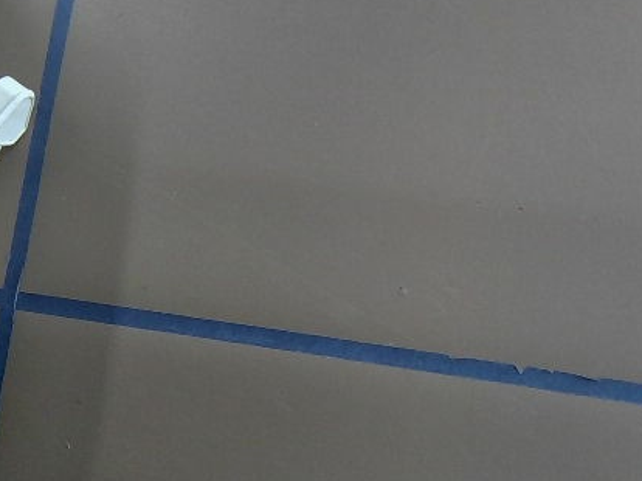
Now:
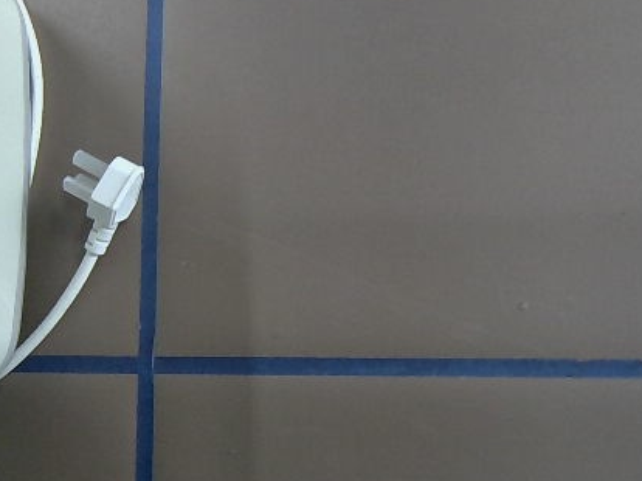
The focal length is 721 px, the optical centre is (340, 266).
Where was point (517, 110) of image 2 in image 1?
[429, 87]
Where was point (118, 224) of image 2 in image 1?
[1, 148]
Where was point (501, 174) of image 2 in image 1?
[402, 151]
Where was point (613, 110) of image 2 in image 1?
[528, 100]
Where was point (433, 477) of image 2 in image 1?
[281, 457]
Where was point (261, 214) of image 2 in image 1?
[150, 159]
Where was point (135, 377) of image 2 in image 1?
out of view
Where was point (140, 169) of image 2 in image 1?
[29, 93]
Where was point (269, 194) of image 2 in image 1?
[162, 139]
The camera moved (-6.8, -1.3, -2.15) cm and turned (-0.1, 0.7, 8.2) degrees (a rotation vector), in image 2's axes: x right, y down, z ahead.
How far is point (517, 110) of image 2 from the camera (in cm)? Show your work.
In image 1: (429, 87)
Lens distortion: small
Without the rotation = (429, 87) rotated by (0.1, -0.7, -8.2) degrees = (394, 76)
Disparity in x = 394 - 517 = -123 px
Pixels from centre = 394 - 340 = 54 px
Depth = (focal length * move right - pixels from centre * move ahead) / disparity = (721 * (-6.8) - 54 * (-2.15)) / (-123) = (-4902.8 - (-116.1)) / (-123) = -4786.7 / (-123) = 38.9 cm
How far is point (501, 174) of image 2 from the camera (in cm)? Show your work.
In image 1: (402, 151)
Lens distortion: small
Without the rotation = (402, 151) rotated by (0.1, -0.7, -8.2) degrees = (376, 143)
Disparity in x = 376 - 501 = -125 px
Pixels from centre = 376 - 340 = 36 px
Depth = (focal length * move right - pixels from centre * move ahead) / disparity = (721 * (-6.8) - 36 * (-2.15)) / (-125) = (-4902.8 - (-77.4)) / (-125) = -4825.4 / (-125) = 38.6 cm
